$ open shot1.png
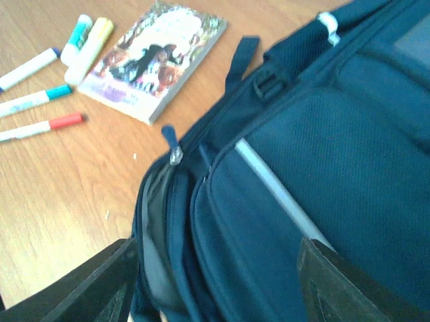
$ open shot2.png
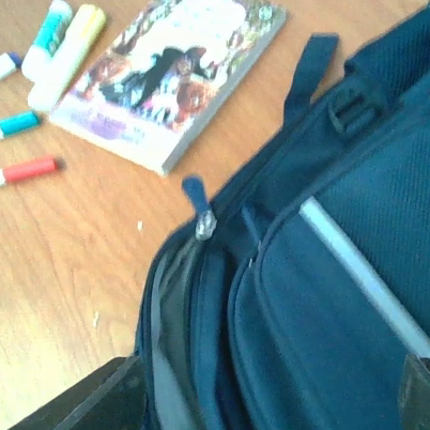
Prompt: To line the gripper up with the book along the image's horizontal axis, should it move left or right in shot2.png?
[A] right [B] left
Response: [B]

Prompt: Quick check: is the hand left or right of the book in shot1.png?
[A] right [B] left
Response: [A]

